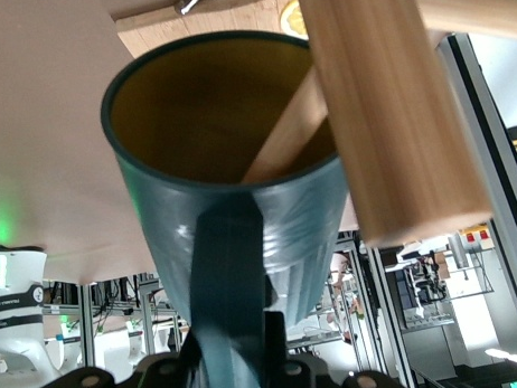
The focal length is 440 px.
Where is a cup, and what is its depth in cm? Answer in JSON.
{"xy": [231, 216], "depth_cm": 10.8}
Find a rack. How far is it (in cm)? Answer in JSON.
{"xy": [386, 81], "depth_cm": 8.1}
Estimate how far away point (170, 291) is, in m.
0.150
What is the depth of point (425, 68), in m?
0.082
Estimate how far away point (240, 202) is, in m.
0.105
